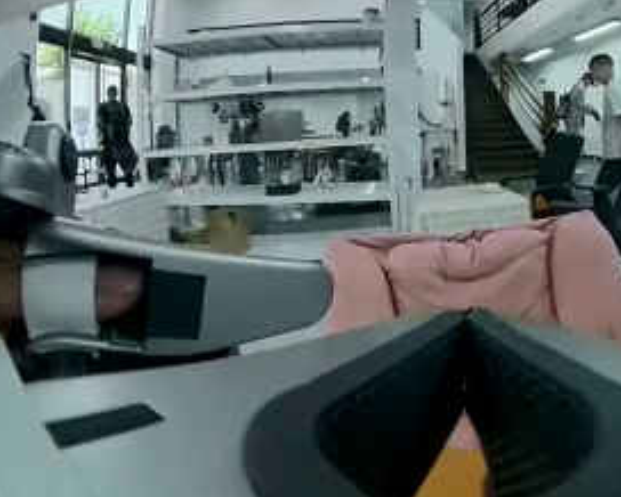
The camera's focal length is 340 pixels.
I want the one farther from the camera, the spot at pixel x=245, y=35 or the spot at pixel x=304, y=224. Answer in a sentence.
The spot at pixel x=304, y=224 sits farther back.
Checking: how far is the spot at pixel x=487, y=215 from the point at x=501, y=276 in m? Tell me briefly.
Just about 1.06 meters.
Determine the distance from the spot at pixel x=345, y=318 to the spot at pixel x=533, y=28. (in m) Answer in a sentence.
I get 4.40 meters.
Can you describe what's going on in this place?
A gripper with dark fingers is in the foreground, in front of a pink fabric item, inside a bright white room. Behind it are metal shelves holding assorted items, tall windows on the left and a staircase on the right. A couple of people are standing at the right edge, and a dark figure is visible by the windows.
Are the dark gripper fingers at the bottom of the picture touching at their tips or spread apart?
Touching at the tips
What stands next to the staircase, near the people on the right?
A dark office chair stands near the foot of the staircase.
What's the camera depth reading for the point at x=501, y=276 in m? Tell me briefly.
Maybe 0.65 meters.
